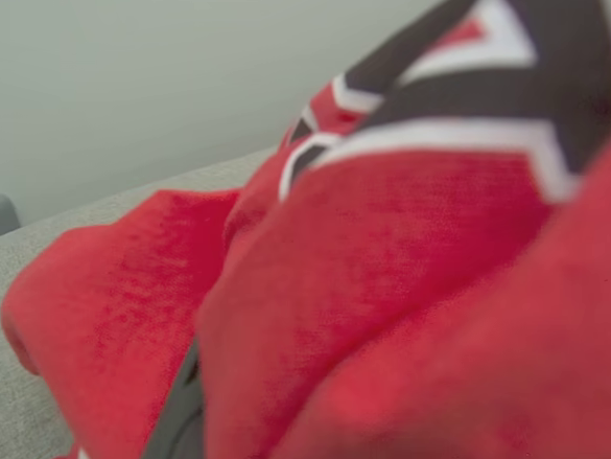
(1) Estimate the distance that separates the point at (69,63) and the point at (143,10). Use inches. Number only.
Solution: 3.6
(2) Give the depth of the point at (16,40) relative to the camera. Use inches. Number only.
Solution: 17.9
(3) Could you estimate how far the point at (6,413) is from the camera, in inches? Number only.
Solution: 6.7
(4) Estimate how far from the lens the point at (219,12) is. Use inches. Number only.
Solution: 22.5
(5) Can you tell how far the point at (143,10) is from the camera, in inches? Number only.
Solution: 20.4
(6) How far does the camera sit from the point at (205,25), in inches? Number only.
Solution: 22.4
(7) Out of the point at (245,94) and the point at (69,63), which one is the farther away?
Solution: point at (245,94)
